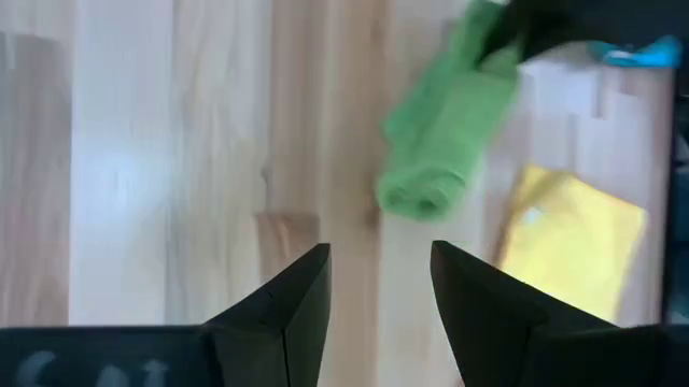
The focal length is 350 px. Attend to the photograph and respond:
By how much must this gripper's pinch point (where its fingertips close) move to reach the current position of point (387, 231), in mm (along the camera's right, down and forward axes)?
(16, 4, 124)

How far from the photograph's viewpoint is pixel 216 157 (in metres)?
0.193

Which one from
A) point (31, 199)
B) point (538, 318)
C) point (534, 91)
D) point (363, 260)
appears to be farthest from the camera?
point (534, 91)

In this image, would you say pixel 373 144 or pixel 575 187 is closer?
pixel 373 144

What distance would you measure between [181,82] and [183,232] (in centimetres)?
8.1

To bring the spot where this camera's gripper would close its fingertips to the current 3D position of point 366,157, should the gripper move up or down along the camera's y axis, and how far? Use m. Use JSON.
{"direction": "up", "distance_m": 0.045}

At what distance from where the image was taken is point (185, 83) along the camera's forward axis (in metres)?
0.186

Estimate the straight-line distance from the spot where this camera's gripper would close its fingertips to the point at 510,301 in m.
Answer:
0.049

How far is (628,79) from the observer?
0.324 m

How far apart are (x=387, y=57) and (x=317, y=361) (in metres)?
0.201

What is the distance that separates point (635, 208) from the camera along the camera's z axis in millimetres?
312

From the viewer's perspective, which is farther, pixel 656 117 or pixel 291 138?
pixel 656 117

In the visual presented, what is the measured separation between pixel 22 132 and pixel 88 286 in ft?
0.260

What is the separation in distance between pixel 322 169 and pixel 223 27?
0.097 metres

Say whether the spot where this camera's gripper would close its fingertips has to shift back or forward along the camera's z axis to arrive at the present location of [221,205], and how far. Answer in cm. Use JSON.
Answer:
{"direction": "forward", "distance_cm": 8.5}

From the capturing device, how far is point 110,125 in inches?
6.86

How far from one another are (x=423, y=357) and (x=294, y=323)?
0.710 ft

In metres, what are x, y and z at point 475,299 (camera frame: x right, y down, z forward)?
(0.028, 0.022, 0.075)

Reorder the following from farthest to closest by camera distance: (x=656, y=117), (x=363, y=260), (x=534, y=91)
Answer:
(x=656, y=117) → (x=534, y=91) → (x=363, y=260)

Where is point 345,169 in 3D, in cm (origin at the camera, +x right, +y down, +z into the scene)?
(-0.2, -1.8, 22.1)

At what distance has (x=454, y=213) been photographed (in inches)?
9.99

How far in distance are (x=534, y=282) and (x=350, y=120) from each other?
0.650 ft

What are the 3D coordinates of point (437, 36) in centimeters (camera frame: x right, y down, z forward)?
(6.3, -11.4, 24.4)

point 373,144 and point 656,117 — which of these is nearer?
point 373,144

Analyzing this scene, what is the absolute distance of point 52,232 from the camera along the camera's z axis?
16.7 centimetres

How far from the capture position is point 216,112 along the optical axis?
193mm

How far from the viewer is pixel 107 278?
0.575ft
